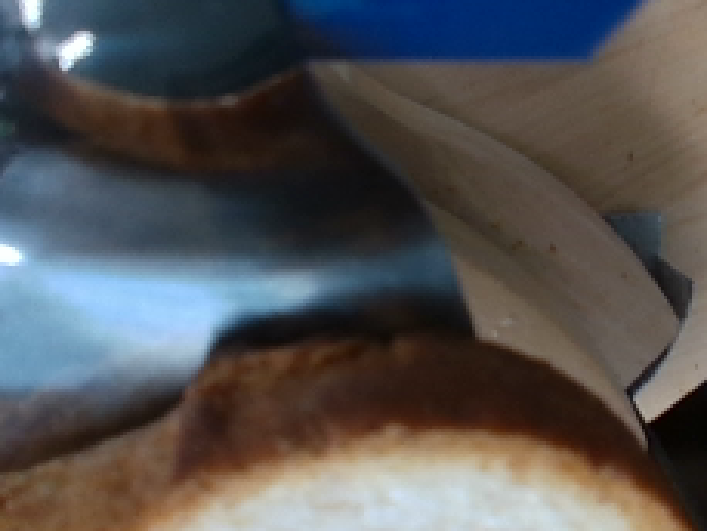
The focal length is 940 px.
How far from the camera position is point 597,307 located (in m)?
0.155

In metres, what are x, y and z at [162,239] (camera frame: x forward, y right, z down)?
(0.074, -0.015, -0.002)

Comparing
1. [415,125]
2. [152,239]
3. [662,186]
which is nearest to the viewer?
[152,239]

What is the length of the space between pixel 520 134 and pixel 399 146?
28 millimetres

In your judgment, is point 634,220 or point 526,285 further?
point 634,220

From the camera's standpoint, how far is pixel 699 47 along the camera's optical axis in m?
0.155

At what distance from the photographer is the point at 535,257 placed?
15.0 cm

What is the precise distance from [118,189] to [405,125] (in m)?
0.074

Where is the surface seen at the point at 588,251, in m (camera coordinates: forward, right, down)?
(0.152, 0.038, -0.002)

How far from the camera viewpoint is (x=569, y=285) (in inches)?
6.02

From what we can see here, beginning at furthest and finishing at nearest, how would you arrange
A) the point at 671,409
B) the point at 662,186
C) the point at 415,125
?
the point at 671,409
the point at 662,186
the point at 415,125

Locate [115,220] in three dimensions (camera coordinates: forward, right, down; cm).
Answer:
(7.5, -1.9, -0.4)

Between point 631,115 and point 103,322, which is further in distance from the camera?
point 631,115

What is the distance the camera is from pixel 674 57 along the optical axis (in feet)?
0.509

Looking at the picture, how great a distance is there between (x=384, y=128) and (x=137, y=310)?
2.87 inches

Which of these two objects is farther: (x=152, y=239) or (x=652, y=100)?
(x=652, y=100)

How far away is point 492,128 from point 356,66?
26 mm

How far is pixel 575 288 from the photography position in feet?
0.503

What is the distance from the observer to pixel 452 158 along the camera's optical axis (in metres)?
0.143

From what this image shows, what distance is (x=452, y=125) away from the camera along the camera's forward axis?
5.82 inches

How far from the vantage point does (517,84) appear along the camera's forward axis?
0.507 feet
